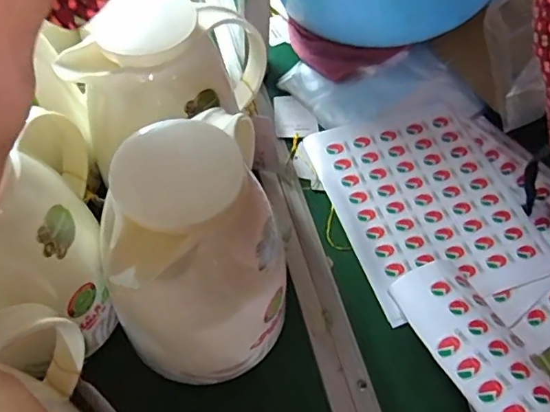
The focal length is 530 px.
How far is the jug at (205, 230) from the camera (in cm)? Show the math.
Endpoints: (208, 109), (206, 385)
Physical size ≈ 20.2 cm
Size in pixels = √((208 - 206)² + (385 - 109)²) = 276 px
Distance from the camera = focal length × physical size / size in pixels = 530 × 20.2 / 276 = 38.8 cm
